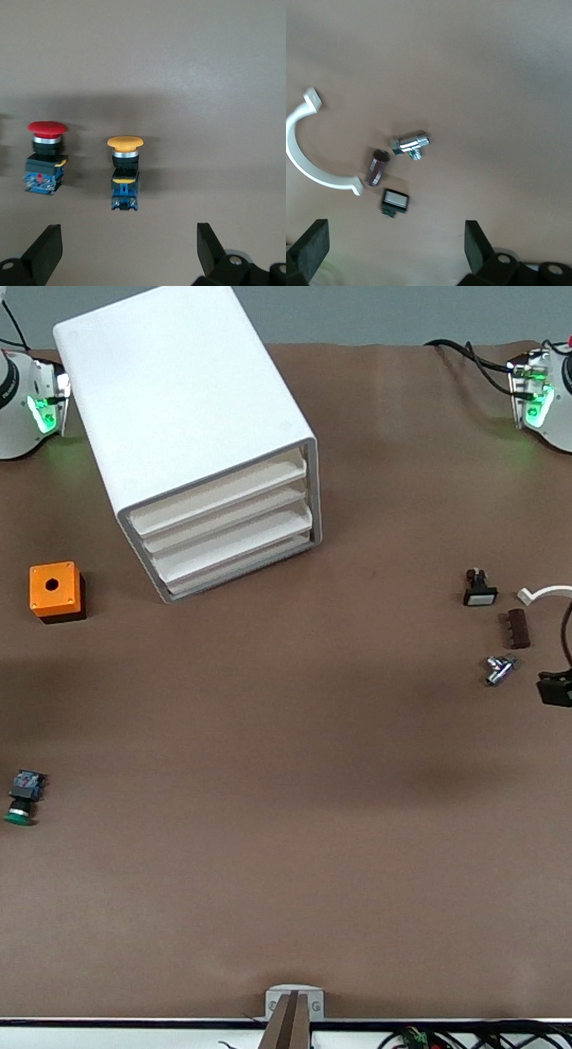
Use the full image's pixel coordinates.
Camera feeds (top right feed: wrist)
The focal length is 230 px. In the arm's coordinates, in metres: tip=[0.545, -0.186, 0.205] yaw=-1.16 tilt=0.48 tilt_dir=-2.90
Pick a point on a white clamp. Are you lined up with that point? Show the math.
White clamp: at (294, 150)
Spot straight below the gripper: (416, 111)
Error right in the image ≈ -0.205 m
Error up in the image ≈ -0.071 m
Image right, in the arm's axes = (cos(yaw), sin(yaw)) = (cos(-1.16), sin(-1.16)) = (0.399, -0.917)
Image up, in the arm's axes = (-sin(yaw), cos(yaw)) = (0.917, 0.399)
Move = error right × image right + error up × image up = -0.205 × (0.399, -0.917) + (-0.071) × (0.917, 0.399) = (-0.147, 0.160) m
Target = tip + move = (0.545, -0.186) + (-0.147, 0.160) = (0.398, -0.026) m
Length of the move = √((-0.147)² + 0.160²) = 0.217 m
Lined up (within 0.02 m)? 0.217 ≥ 0.02, so no
